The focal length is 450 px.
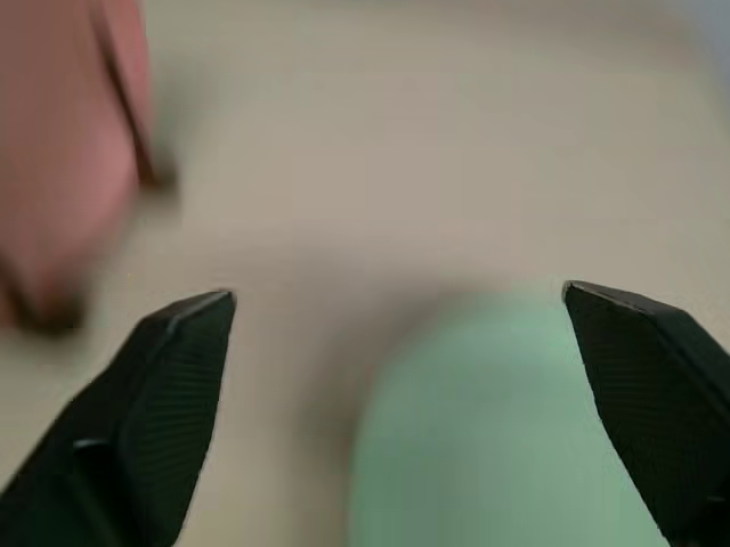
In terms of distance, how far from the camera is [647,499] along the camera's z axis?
0.07 meters

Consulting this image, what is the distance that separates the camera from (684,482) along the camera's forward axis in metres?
0.06

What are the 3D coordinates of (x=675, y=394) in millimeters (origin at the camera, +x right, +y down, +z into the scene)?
(46, 18, 65)

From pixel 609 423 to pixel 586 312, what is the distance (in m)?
0.02

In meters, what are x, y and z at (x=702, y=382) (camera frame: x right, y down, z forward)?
(0.047, 0.015, 0.061)

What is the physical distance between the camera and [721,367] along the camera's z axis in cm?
6.3

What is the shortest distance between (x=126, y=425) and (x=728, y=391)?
0.259 feet

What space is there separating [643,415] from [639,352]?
10 mm

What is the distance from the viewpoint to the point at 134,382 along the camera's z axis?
0.06 metres

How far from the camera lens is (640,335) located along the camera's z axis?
0.07 m

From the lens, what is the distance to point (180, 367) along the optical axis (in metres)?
0.07

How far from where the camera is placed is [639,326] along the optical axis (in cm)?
7.3

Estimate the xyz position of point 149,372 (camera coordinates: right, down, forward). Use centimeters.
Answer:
(-2.9, 1.4, 6.3)

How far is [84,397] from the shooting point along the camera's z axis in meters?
0.06

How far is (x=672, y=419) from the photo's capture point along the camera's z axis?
6.6cm

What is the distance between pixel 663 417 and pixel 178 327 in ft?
0.25
